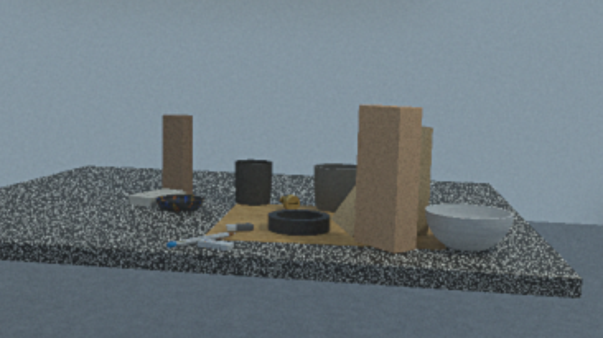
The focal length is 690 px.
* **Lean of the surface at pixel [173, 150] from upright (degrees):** 0
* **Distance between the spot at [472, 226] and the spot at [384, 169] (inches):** 6
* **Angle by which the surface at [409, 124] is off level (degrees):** 90
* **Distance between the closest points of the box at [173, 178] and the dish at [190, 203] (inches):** 3
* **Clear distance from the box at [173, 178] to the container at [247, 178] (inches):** 5
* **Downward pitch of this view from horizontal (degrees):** 7
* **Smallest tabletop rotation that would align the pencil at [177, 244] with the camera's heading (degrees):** 44
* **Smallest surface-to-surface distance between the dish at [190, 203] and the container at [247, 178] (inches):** 3
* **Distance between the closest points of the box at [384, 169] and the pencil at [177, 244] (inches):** 7
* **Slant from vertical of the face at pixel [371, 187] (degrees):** 0
